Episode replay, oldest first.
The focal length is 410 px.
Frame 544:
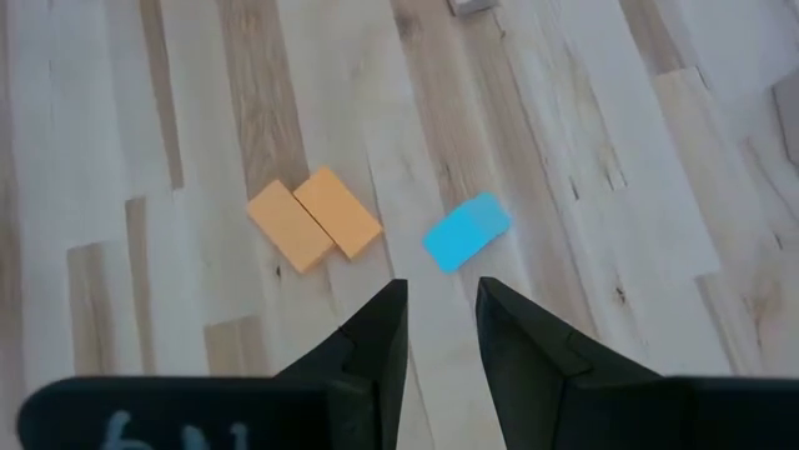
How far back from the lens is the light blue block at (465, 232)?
Roughly 25.8 centimeters from the viewpoint.
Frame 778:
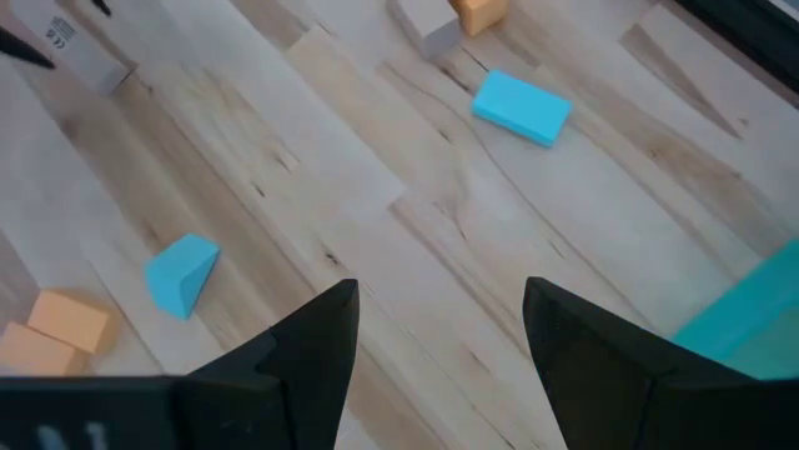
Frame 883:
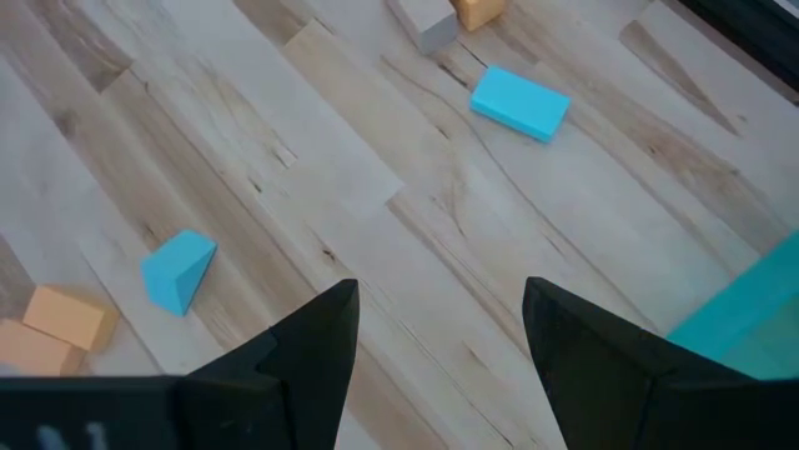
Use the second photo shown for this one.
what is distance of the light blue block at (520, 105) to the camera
27.3 centimeters from the camera.
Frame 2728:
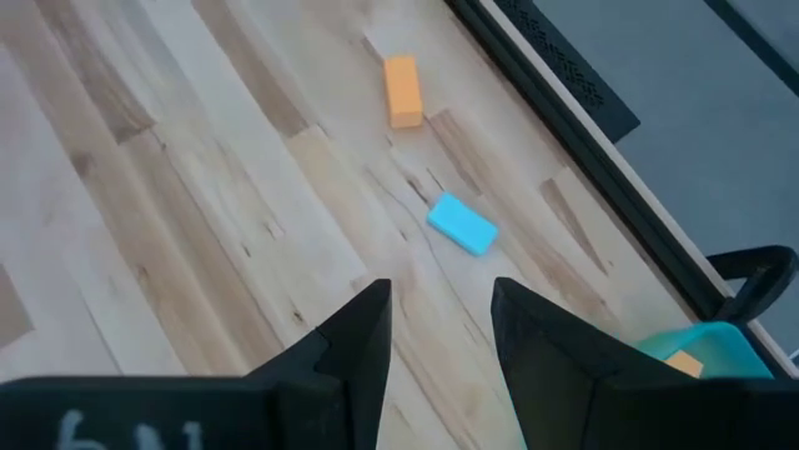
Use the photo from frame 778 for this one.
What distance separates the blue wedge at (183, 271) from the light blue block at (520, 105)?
About 25.7 centimeters apart.
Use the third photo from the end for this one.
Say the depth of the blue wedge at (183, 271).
I'd say 27.8 centimeters.
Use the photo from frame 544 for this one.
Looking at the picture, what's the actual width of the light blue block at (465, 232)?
Something like 3.1 centimeters.
